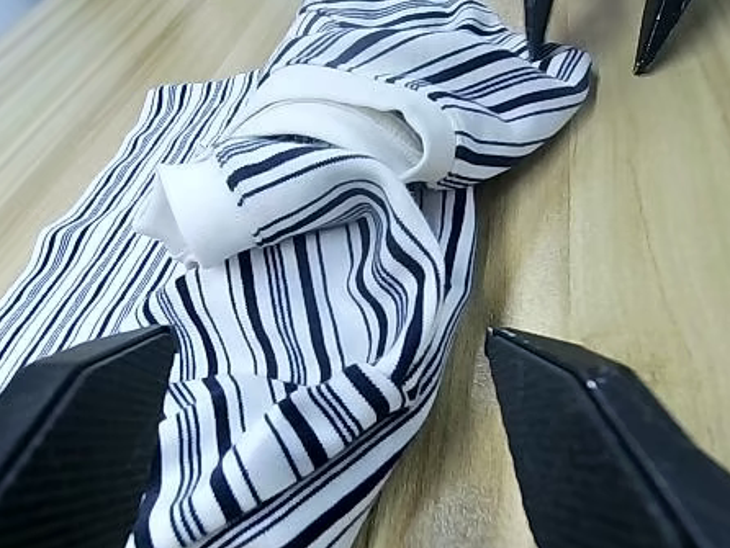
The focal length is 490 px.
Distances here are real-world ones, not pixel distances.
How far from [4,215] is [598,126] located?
1.179ft

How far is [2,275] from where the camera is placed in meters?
0.275

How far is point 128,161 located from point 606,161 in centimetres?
27.1

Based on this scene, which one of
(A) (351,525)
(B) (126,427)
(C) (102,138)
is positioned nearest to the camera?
(B) (126,427)

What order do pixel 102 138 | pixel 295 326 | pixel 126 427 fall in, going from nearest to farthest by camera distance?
pixel 126 427
pixel 295 326
pixel 102 138

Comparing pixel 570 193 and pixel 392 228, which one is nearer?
pixel 392 228

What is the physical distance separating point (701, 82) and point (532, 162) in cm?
6.7

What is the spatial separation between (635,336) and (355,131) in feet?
0.313

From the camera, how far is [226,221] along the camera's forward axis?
0.134m

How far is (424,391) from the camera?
12.1 cm

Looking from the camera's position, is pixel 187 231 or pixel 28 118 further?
pixel 28 118

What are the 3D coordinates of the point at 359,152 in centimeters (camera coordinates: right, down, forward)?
(-0.2, -3.3, 13.9)

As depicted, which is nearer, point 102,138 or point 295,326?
point 295,326

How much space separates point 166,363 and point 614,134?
175 mm

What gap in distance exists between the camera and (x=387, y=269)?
13.2cm

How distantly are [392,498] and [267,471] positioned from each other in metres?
0.039

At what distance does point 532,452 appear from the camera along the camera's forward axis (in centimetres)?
7.9

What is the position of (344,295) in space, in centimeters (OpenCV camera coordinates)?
(-0.6, 0.6, 14.1)

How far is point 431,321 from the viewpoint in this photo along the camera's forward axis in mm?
115

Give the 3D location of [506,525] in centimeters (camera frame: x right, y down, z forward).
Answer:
(3.3, 5.9, 11.2)

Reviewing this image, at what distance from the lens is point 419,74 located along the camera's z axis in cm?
16.7

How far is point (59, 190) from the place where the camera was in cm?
32.6

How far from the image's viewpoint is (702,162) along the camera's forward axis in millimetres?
168
